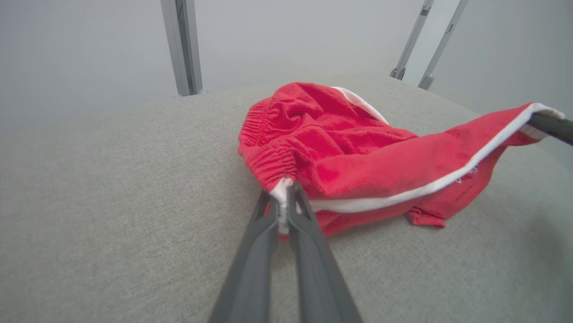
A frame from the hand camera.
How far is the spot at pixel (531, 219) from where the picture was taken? 223 mm.
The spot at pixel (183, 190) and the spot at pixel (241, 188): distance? 46 mm.
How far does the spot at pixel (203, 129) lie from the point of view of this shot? 246 mm.
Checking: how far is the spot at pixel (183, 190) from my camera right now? 176 mm.
